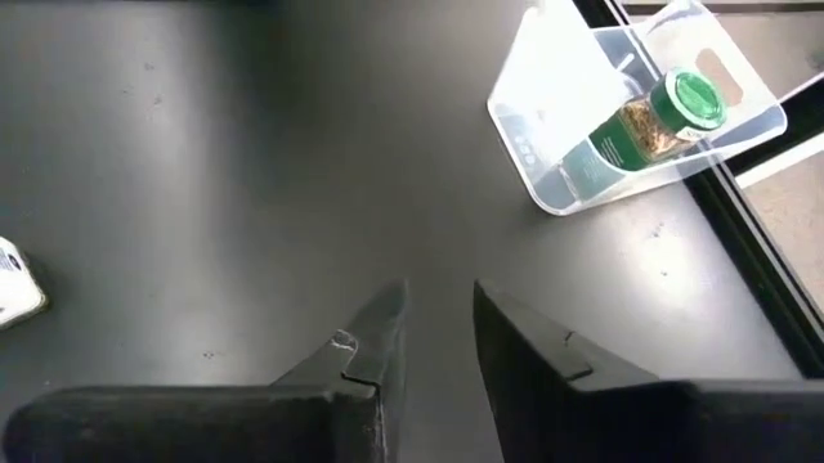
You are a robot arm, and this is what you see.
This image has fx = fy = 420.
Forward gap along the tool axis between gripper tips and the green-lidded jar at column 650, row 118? 17.5 cm
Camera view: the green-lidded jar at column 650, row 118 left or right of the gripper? right
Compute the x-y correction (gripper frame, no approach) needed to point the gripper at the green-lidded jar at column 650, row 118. 14.1 cm to the right, 2.9 cm up
